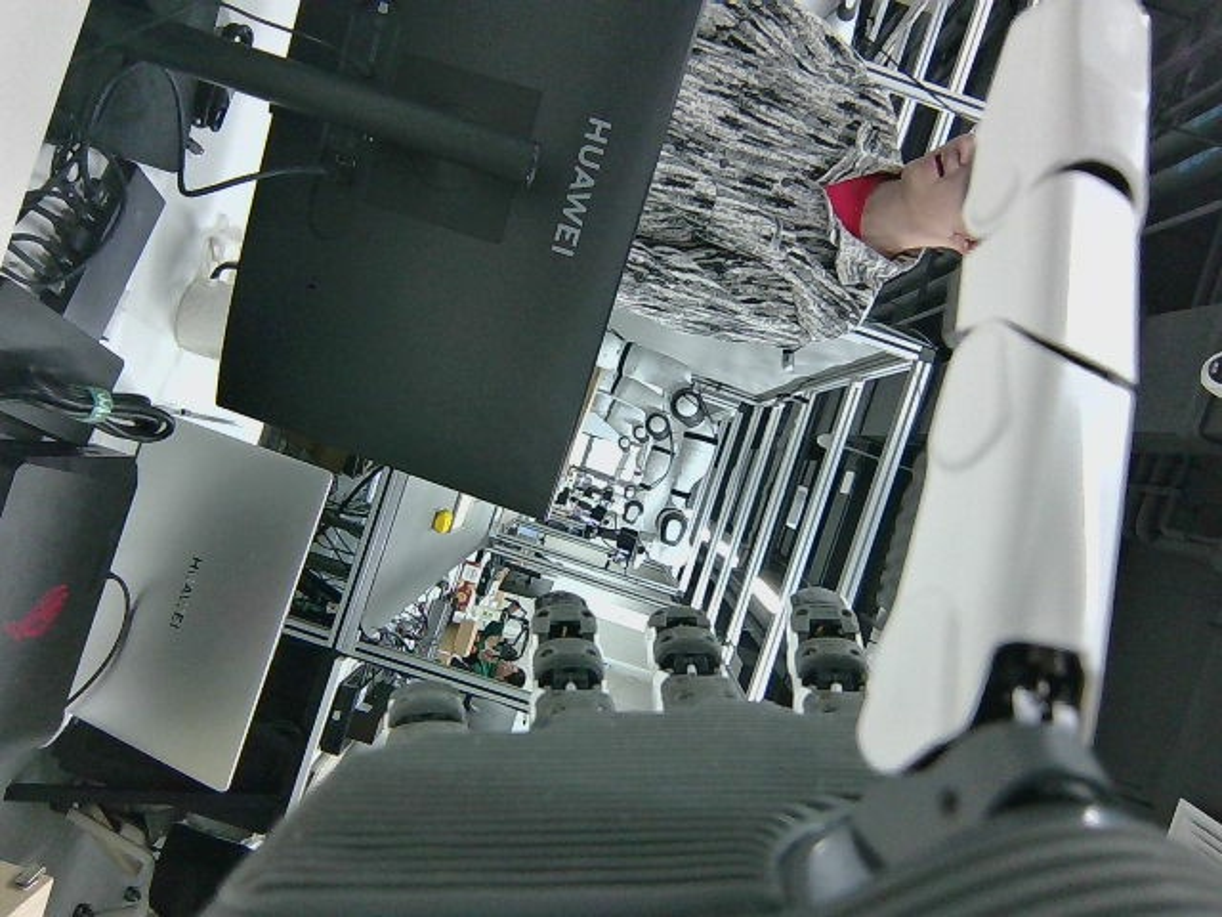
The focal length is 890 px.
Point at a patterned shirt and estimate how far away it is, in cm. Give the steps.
Position in the image: (739, 256)
Edge pixels: (746, 340), (837, 40)
Apparent span = sqrt((837 - 746)^2 + (340 - 40)^2) = 313 px
Physical span ≈ 47.1 cm
Depth = focal length * physical span / apparent span = 890 * 47.1 / 313 = 133.9 cm
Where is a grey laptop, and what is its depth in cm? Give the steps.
Position in the image: (226, 511)
Edge pixels: (141, 749), (243, 443)
Apparent span = sqrt((243 - 141)^2 + (749 - 443)^2) = 323 px
Physical span ≈ 30.9 cm
Depth = focal length * physical span / apparent span = 890 * 30.9 / 323 = 85.1 cm
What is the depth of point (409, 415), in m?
0.74
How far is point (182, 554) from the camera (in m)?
0.86
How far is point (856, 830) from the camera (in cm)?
8.7
